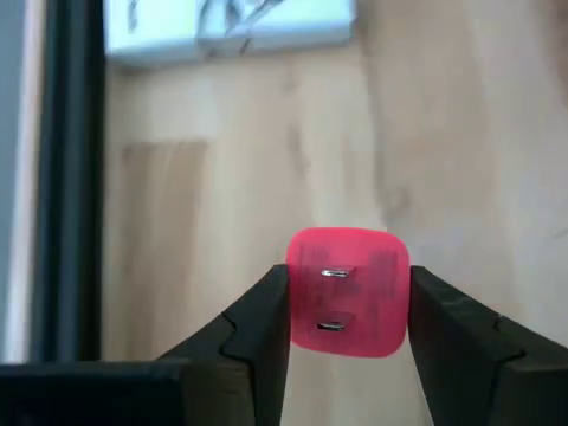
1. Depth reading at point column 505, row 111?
~17.4 cm
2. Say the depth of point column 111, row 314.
~16.7 cm
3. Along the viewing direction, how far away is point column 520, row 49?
~18.1 cm
